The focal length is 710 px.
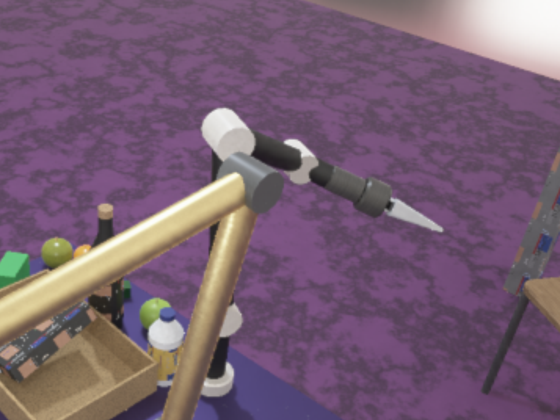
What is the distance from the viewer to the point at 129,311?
157.8 centimetres

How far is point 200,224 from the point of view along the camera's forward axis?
909 mm

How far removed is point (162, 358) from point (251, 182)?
22.18 inches

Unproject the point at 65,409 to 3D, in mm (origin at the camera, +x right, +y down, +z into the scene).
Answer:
(-408, 379, 1310)

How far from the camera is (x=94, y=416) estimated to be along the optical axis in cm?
127.0

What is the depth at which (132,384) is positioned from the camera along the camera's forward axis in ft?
4.324

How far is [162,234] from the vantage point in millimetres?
874

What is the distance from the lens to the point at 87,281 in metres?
0.815

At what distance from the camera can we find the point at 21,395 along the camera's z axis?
52.08 inches

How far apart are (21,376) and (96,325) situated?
8.56 inches

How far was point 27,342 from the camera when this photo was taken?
132.5 centimetres

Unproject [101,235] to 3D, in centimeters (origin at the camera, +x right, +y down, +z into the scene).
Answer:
(-35.5, 5.1, 139.3)

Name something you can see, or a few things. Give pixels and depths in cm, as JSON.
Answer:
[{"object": "box", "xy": [43, 342], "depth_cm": 130.7}, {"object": "bottle", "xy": [165, 345], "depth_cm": 134.5}, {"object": "block", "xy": [11, 270], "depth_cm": 151.9}]

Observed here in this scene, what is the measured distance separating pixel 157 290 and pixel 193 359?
164.5cm

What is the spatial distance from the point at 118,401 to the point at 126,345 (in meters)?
0.131
